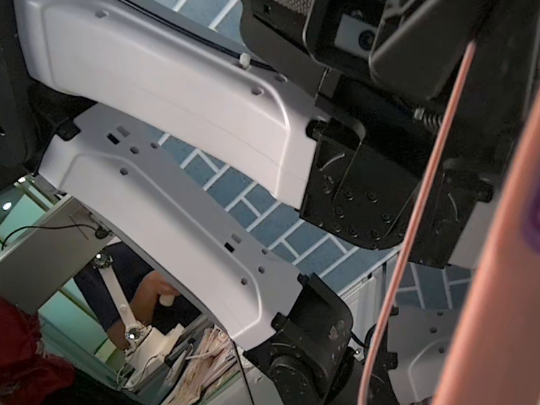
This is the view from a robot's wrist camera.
What is the true 3D distance from the point at (115,15) to the point at (42,382)? Round it.
219 centimetres.
Depth of the point at (332,126) from the viewer? Round it.
28 centimetres.
For the log: distance between the point at (216,402) and the point at (332,126)? Round it.
64 centimetres.
Tell me the distance from the viewpoint to the point at (216,402). Round it.
80 centimetres.
What distance is there between the point at (331,6) and the point at (180,181)? Round it.
26 centimetres.
